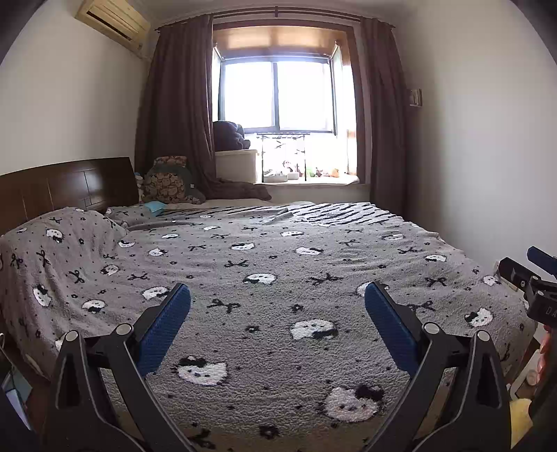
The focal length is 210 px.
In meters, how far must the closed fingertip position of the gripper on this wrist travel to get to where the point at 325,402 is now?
0.262

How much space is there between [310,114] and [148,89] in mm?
1876

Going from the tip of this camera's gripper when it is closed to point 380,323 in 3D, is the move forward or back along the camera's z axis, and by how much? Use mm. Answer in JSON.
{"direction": "back", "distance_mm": 38}

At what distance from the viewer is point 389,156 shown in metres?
1.654

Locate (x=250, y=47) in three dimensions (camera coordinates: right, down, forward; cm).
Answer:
(-36.7, -223.6, 201.9)

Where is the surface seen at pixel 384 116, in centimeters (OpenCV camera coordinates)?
(93.7, -96.1, 157.7)

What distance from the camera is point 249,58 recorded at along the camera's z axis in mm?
2081

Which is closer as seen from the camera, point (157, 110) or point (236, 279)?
point (236, 279)

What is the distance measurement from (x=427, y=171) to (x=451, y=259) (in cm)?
134.0

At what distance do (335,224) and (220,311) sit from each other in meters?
0.765

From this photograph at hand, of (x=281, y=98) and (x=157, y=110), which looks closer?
(x=157, y=110)

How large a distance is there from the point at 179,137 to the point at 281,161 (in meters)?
1.208

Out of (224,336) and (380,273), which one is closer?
(224,336)

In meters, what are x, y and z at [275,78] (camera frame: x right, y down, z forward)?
(-0.045, -1.794, 2.216)

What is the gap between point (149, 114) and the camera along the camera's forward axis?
5.042 ft

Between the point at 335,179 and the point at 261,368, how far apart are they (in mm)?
1981

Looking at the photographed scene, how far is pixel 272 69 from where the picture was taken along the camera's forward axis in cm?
217.9

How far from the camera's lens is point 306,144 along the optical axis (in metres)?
2.426

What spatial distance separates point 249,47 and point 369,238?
2687 mm

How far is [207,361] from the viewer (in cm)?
31.4

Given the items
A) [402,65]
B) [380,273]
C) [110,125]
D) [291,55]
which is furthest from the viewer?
[291,55]

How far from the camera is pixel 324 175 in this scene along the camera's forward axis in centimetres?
253.1

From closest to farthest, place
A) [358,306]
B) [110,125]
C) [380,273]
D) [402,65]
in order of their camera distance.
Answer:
[358,306] → [380,273] → [110,125] → [402,65]

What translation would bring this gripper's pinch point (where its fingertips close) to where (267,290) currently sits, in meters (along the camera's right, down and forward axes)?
(-0.030, 0.142, 0.418)

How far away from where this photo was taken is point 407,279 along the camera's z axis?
1.756 ft

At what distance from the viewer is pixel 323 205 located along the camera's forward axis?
151.0 centimetres

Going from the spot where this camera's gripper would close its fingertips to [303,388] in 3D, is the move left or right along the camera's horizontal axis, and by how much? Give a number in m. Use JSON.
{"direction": "right", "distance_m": 0.038}
